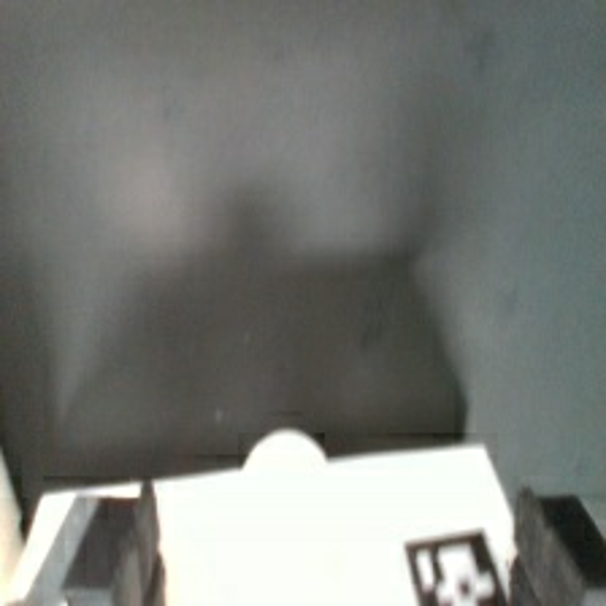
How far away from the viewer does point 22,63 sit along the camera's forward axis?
0.262 ft

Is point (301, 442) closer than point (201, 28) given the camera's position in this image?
No

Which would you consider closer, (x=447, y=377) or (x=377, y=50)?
(x=377, y=50)

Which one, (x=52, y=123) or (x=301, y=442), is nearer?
(x=52, y=123)

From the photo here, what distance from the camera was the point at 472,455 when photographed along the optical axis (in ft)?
0.388

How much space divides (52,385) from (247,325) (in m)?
0.045

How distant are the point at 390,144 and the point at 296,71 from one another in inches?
0.90

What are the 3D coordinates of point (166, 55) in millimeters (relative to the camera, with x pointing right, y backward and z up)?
(-27, -83, 27)

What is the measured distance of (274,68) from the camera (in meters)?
0.087

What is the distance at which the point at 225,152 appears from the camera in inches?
3.54

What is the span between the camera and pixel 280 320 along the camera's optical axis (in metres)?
0.102

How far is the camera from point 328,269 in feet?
0.329

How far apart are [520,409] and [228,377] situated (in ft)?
0.267

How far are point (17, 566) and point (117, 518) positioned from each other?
0.166ft

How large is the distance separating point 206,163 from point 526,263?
79 mm

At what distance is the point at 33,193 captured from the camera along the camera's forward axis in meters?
0.087

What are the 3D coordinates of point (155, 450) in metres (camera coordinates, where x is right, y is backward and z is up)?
(-0.038, -0.107, -0.021)

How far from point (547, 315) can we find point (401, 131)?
0.052 m

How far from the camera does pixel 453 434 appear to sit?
4.70 inches

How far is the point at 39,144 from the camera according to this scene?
0.276 feet

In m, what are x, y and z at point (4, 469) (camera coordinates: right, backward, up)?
(-0.072, -0.101, -0.023)
